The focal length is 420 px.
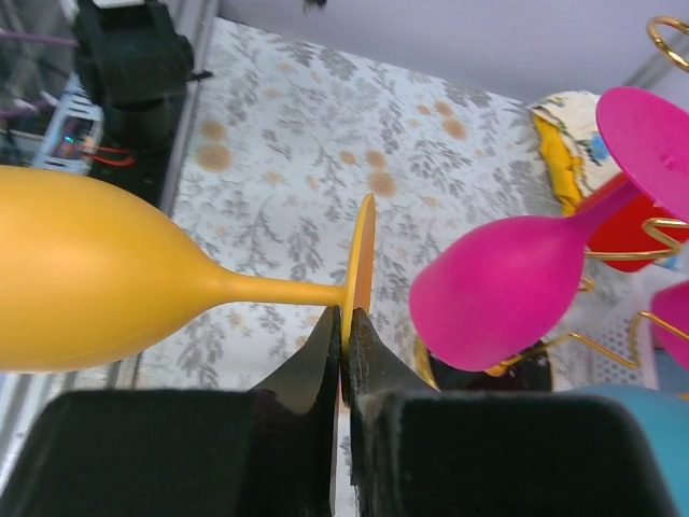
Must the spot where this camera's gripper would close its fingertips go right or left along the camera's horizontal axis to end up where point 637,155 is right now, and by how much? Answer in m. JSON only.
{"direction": "right", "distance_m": 0.111}

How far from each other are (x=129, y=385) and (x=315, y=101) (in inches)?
16.06

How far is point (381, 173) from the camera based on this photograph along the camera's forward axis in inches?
21.16

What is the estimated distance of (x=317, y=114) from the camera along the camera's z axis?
0.552 metres

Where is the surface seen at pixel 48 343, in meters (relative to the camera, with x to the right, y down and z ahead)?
(-0.099, 0.026, 0.138)

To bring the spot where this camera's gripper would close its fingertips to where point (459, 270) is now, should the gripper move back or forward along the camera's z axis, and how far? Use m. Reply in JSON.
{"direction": "forward", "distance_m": 0.094}

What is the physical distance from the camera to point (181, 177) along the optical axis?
446 mm

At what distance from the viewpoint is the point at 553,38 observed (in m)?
0.678

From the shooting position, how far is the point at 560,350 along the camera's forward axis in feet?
1.619

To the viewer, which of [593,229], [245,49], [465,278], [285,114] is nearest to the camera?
[593,229]

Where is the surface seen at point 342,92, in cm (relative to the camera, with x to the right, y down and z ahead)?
(-0.8, -23.9, 58.7)

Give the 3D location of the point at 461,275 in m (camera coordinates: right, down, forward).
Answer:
(0.065, 0.007, 0.242)

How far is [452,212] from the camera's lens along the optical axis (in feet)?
1.783

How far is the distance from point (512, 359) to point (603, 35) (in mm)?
578

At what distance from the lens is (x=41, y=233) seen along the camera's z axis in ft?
0.421

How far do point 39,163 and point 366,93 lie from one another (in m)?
0.408

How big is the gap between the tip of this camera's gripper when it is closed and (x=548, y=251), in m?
0.123

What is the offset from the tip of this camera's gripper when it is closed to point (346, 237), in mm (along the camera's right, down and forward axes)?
(-2, -48, 326)

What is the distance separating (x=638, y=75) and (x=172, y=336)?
85.8 centimetres

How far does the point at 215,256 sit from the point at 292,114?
22.8 cm

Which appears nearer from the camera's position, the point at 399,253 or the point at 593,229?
the point at 593,229

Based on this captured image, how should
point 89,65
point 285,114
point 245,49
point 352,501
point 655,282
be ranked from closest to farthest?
point 352,501
point 89,65
point 655,282
point 285,114
point 245,49

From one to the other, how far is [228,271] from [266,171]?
13.70 inches

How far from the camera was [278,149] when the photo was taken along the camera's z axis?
504 mm

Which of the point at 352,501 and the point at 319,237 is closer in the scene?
the point at 352,501

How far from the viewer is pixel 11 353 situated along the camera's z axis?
0.455 feet

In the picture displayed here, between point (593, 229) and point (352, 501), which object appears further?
point (593, 229)
